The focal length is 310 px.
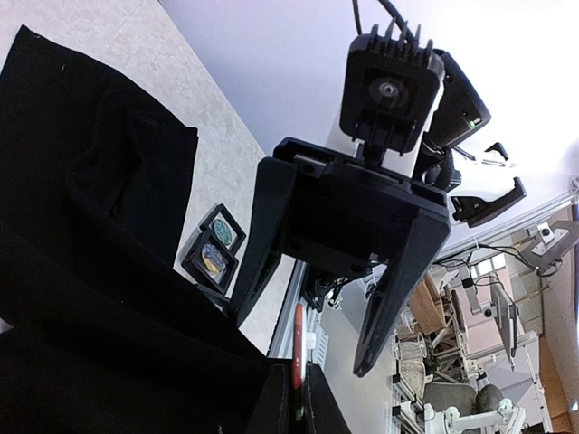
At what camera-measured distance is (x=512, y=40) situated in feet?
1.68

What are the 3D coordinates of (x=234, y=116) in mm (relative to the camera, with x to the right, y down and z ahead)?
(-117, -216, 668)

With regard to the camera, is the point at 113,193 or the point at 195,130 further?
the point at 195,130

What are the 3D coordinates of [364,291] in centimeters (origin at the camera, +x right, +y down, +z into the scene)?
(22.6, 22.9, 90.6)

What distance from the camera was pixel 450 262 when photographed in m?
0.84

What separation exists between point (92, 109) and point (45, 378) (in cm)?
31.1

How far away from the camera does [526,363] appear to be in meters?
2.75

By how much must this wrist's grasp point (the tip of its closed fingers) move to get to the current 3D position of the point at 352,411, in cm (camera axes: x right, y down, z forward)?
(13.5, 36.3, 47.8)

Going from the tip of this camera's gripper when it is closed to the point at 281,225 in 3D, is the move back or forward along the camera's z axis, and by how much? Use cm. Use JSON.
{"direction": "forward", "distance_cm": 6.9}

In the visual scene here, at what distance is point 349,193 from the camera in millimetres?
159

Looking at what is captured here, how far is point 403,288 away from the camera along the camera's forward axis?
0.414ft

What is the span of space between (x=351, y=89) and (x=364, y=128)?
0.02 m

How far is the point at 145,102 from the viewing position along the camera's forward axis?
423mm

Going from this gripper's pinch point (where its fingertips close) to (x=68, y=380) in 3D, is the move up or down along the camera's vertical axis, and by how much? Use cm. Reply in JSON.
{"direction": "down", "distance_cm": 7.8}

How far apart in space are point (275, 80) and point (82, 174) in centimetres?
52.1

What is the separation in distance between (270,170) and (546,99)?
78.2 cm

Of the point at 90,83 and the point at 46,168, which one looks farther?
the point at 90,83

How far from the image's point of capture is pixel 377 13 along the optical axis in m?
0.56

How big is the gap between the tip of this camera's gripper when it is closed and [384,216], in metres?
0.10

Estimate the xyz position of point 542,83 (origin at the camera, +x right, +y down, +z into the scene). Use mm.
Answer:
(600, -309, 535)

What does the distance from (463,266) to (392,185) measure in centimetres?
82.6

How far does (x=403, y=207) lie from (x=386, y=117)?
0.162ft

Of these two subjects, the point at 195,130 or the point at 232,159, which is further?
the point at 232,159

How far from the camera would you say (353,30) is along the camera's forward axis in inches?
23.55

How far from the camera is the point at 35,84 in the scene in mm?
267

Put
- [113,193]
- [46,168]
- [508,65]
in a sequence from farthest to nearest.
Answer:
[508,65]
[113,193]
[46,168]

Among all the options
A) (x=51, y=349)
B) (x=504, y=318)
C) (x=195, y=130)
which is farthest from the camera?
(x=504, y=318)
